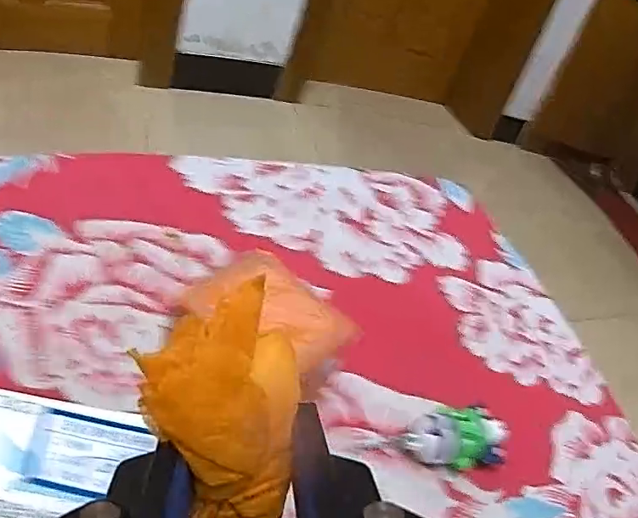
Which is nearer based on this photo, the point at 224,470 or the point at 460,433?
the point at 224,470

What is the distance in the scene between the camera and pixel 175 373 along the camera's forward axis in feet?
0.322

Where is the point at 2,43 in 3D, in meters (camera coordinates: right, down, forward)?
(-1.053, -0.760, 1.438)

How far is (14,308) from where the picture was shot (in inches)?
7.40

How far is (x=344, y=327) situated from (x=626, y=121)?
104.27 inches

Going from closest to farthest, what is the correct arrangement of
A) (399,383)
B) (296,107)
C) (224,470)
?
1. (224,470)
2. (399,383)
3. (296,107)

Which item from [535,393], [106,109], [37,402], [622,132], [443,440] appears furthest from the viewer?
[622,132]

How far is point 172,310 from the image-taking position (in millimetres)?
217

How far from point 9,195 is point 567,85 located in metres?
2.283

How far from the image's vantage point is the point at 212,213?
10.80 inches

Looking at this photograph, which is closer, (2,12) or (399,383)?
(399,383)

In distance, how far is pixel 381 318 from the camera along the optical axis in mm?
257

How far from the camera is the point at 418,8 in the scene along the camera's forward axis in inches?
72.96

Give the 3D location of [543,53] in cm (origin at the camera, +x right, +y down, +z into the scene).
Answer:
(93.7, -83.8, 188.7)

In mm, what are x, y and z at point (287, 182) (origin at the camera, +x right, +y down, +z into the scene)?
(-19, -47, 319)

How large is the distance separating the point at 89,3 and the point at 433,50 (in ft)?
4.407

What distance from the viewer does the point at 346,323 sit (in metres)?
0.181

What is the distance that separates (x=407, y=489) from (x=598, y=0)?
7.276 feet

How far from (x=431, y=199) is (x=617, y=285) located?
158.0cm

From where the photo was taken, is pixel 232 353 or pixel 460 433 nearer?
pixel 232 353

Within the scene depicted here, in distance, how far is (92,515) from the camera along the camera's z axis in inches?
2.75

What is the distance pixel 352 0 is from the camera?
68.62 inches

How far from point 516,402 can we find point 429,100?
2.137 meters
